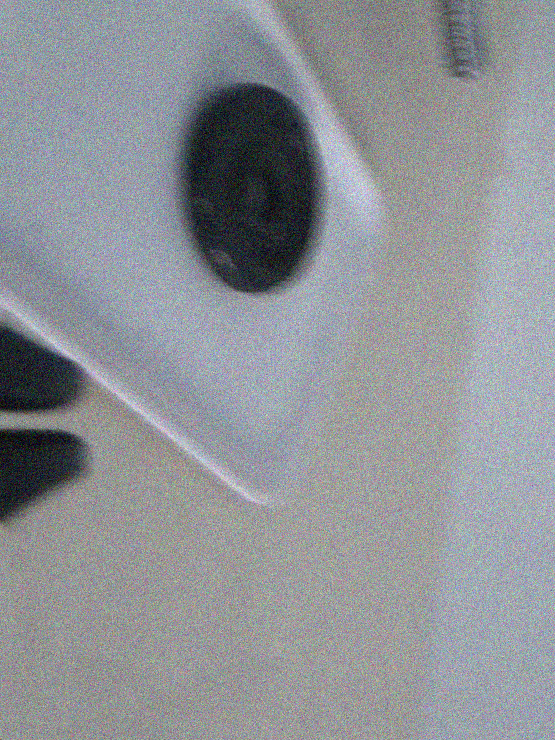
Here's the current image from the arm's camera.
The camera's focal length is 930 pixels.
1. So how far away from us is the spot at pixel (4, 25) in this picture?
about 0.325 m
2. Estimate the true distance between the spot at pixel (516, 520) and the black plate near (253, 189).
about 0.329 m
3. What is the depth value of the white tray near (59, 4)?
about 0.344 m
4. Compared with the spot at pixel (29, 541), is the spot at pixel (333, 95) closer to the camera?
nope
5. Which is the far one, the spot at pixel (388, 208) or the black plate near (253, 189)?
the spot at pixel (388, 208)
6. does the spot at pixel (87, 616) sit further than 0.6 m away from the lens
nope
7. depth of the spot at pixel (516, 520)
about 0.645 m
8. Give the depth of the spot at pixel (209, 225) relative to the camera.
about 0.405 m
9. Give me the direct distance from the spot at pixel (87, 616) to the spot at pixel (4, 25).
about 0.222 m
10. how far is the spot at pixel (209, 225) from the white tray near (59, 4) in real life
about 0.104 m
